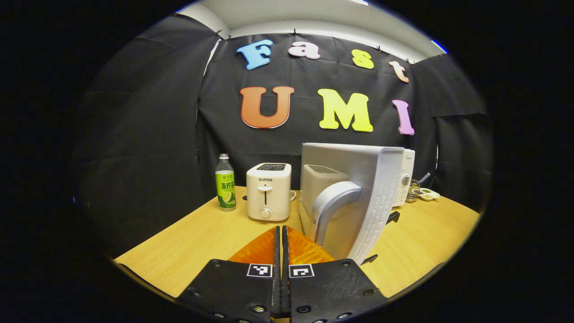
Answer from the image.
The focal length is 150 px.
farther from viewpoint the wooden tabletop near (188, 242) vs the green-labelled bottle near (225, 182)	the green-labelled bottle
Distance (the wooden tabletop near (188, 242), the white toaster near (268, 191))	27 cm
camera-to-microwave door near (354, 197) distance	13 cm
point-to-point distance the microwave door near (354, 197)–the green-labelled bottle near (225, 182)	39 cm
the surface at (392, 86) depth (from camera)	69 cm
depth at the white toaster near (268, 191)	37 cm
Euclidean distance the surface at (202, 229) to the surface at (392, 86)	140 cm
